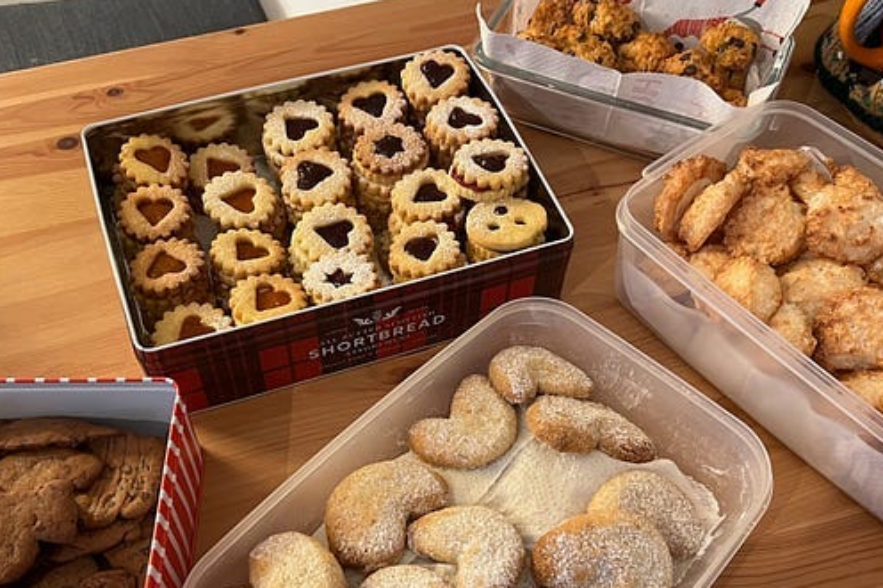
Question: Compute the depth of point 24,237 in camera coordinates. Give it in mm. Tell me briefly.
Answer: It's about 845 mm away.

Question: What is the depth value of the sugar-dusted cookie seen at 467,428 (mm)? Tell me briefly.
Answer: 713 mm from the camera.

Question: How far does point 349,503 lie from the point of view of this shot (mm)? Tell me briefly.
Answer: The depth is 682 mm.

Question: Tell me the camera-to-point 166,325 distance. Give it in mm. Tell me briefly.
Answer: Roughly 754 mm.

